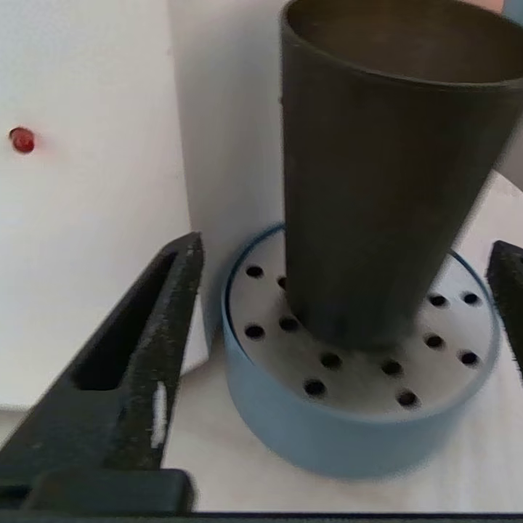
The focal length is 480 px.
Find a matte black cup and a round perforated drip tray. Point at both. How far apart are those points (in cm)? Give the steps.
Matte black cup: pixel (389, 182), depth: about 13.3 cm
Round perforated drip tray: pixel (339, 436), depth: about 18.2 cm
Difference in the image plane: about 8.9 cm
Depth difference = 18.2 - 13.3 = 4.9 cm
Total distance = sqrt(difference in the image plane^2 + depth difference^2) = sqrt(8.9^2 + 4.9^2) = 10.2 cm
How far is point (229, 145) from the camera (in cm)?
17.4
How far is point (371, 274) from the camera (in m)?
0.162
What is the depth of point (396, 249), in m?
0.153
